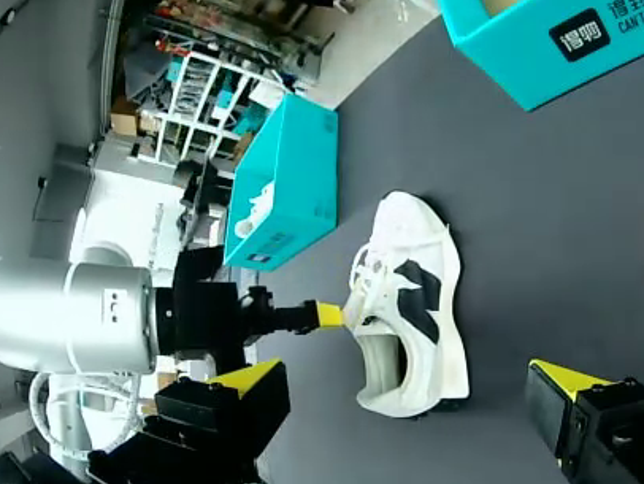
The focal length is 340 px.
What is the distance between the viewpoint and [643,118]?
19.1 cm

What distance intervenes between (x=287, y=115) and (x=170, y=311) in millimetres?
529

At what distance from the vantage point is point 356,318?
0.352m

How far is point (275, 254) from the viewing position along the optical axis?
807 mm

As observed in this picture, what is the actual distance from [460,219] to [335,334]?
1.070 ft

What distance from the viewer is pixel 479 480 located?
287 millimetres

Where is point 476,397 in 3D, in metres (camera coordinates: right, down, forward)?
(0.168, 0.181, 0.321)

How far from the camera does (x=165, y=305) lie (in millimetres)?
265

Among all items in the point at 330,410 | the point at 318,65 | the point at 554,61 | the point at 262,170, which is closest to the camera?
the point at 554,61

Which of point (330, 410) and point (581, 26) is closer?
point (581, 26)

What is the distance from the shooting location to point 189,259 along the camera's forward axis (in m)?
1.518

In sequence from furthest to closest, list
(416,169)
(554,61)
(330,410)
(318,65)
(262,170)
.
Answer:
(318,65) → (262,170) → (330,410) → (416,169) → (554,61)

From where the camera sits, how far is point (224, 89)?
346.1cm

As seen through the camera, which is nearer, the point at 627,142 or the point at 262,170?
the point at 627,142

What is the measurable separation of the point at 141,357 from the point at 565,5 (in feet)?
1.528

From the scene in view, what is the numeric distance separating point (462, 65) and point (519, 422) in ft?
1.632

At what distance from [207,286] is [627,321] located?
377 millimetres

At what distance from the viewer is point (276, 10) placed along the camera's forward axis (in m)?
4.301

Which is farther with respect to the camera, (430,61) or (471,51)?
(430,61)

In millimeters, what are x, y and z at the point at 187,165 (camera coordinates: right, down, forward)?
(-1964, -1051, 4426)

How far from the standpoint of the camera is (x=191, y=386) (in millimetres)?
81

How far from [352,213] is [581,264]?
0.420m

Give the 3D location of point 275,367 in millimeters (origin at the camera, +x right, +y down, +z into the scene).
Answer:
(-17, 41, 106)
